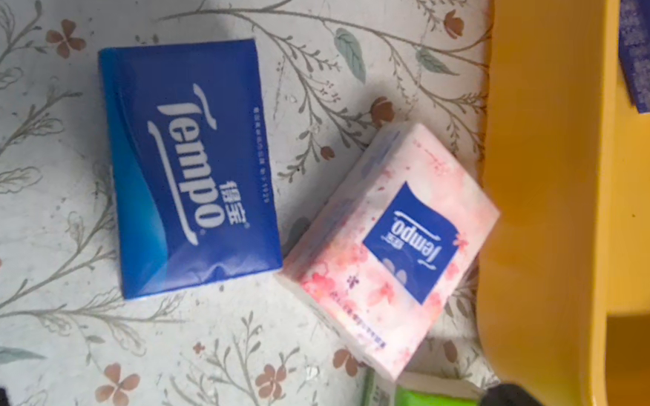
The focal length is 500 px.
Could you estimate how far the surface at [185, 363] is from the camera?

0.185 m

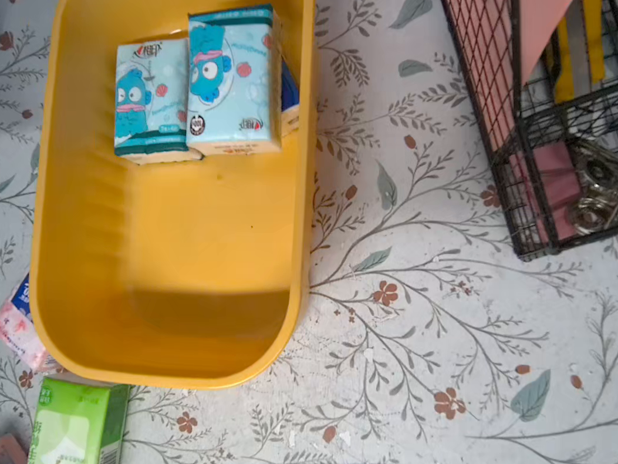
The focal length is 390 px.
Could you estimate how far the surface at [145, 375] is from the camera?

0.223 m

